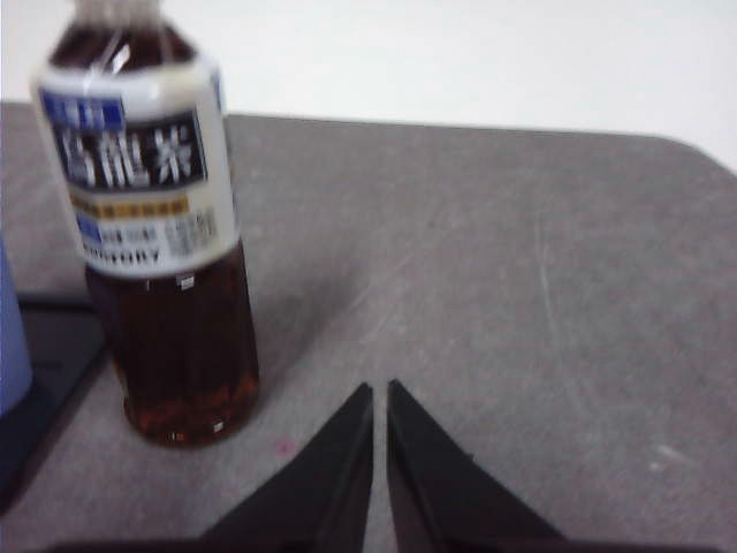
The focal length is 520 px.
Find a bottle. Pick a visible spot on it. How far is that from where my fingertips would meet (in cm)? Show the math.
Where the fingertips would meet: at (381, 399), depth: about 12.3 cm
Bottle: at (151, 230), depth: about 18.6 cm
Ahead = object depth - fingertip depth = 18.6 - 12.3 = 6.3 cm
Right of the fingertips: about -8.2 cm
Down from the fingertips: about -4.5 cm
Total distance = sqrt(ahead^2 + right^2 + down^2) = sqrt(6.3^2 + (-8.2)^2 + (-4.5)^2) = 11.3 cm
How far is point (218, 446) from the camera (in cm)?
25.0
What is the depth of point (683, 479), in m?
0.252
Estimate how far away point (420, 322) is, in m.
0.340
